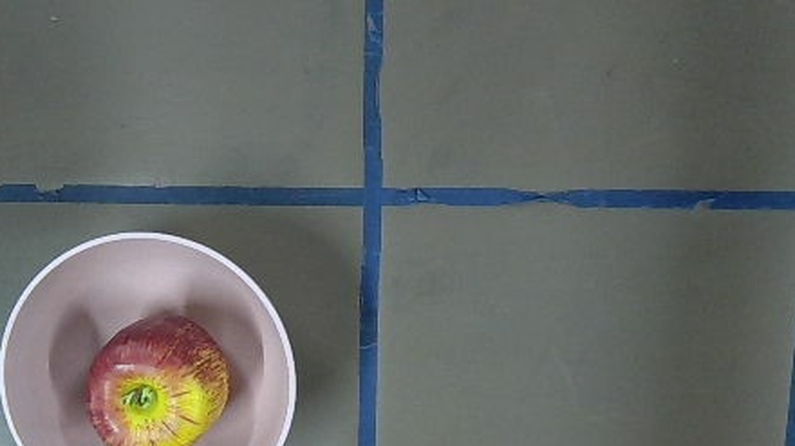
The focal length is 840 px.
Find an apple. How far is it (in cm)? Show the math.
Position in the image: (158, 378)
Endpoints: (103, 441), (209, 335)
Span in pixels = sqrt((209 - 103)^2 + (441 - 335)^2) = 150 px
Actual span ≈ 7.5 cm
Depth = focal length * actual span / span in pixels = 840 * 7.5 / 150 = 42.0 cm
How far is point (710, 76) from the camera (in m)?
0.439
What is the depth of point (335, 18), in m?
0.448
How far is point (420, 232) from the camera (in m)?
0.461
